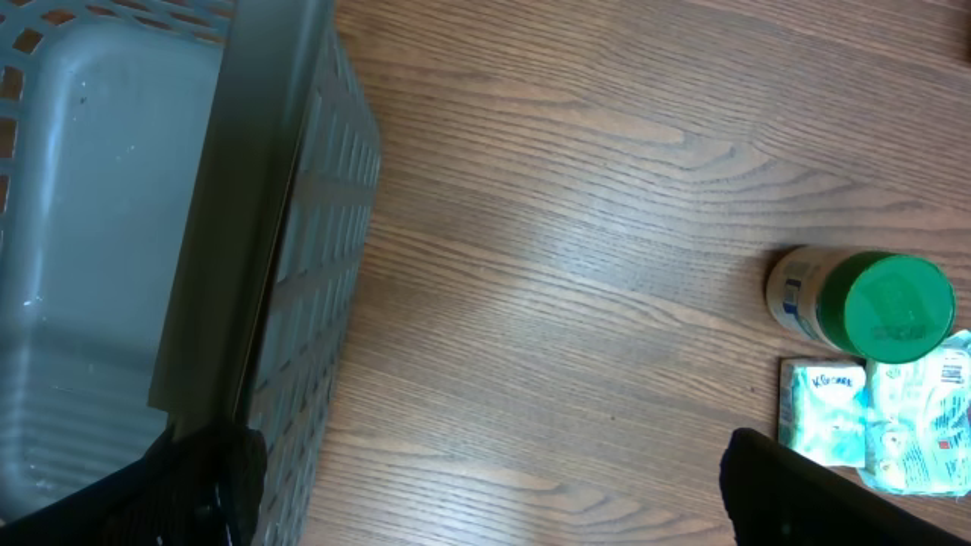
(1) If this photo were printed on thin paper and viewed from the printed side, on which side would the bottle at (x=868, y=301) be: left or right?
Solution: right
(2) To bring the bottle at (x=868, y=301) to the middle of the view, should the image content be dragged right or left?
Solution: left
